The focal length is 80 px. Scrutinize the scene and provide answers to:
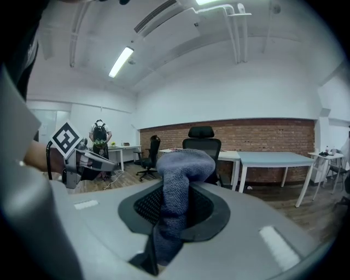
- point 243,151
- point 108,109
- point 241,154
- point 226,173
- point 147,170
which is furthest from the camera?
point 108,109

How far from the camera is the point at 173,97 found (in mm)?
2193

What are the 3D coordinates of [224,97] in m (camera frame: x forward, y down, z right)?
(1.494, -0.874, 0.986)

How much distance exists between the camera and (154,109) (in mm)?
2629

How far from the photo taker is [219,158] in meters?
1.175

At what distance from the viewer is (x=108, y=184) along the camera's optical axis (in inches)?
55.70

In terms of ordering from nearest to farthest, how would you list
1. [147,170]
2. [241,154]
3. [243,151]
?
[241,154] → [243,151] → [147,170]

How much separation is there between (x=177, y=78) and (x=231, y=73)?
4.778ft

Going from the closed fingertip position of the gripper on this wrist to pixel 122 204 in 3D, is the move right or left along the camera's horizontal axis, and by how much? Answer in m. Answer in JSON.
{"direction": "left", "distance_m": 0.031}

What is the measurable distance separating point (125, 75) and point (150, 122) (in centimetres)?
191.2

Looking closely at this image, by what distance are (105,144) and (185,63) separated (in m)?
2.959

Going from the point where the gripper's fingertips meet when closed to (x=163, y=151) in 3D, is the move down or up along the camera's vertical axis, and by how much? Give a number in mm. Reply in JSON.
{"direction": "down", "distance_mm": 219}

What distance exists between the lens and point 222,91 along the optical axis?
58.66 inches

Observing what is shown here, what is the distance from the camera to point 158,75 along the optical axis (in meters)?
2.188

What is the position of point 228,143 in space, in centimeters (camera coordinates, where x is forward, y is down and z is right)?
(158.4, 7.9, 109.7)

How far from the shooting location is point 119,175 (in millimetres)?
1903

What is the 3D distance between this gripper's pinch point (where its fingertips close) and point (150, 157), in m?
1.879

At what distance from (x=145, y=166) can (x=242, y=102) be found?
2519 millimetres

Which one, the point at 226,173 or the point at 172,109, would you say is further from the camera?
the point at 172,109

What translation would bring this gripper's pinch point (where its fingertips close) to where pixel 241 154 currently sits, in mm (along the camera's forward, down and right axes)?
(1060, 191, 1082)

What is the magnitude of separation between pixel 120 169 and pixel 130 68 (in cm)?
322.4

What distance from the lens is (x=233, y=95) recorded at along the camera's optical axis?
1.376 metres

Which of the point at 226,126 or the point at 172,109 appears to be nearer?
the point at 226,126

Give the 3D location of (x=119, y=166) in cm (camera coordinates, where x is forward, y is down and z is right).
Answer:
(252.9, 96.7, -201.4)

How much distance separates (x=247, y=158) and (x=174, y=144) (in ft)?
5.831

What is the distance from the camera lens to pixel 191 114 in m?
1.925
